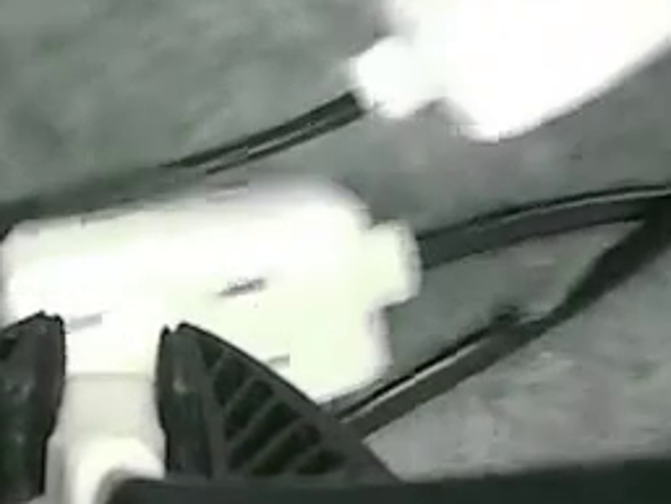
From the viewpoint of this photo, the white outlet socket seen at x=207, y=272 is 6 inches away.
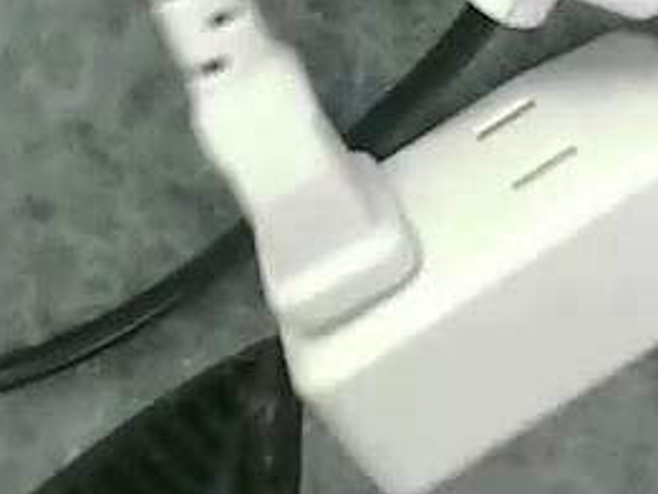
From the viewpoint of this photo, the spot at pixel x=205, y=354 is 6 inches away.
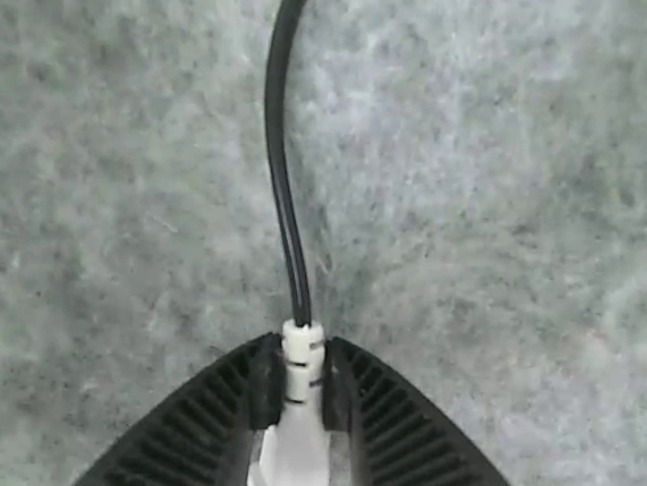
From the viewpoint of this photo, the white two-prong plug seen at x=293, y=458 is 5 inches away.
